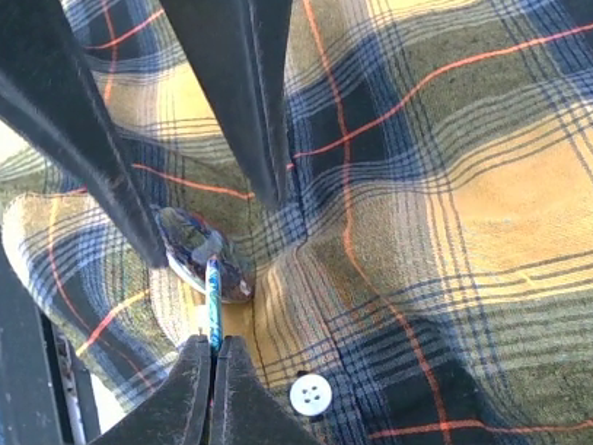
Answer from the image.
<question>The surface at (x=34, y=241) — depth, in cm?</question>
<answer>It's about 23.0 centimeters away.</answer>
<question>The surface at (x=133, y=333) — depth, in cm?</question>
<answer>It's about 21.5 centimeters away.</answer>
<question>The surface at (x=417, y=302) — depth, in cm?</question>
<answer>It's about 16.9 centimeters away.</answer>
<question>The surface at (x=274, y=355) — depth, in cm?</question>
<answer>It's about 18.5 centimeters away.</answer>
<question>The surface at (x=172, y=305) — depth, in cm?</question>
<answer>It's about 20.1 centimeters away.</answer>
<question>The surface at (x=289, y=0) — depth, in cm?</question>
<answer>It's about 13.2 centimeters away.</answer>
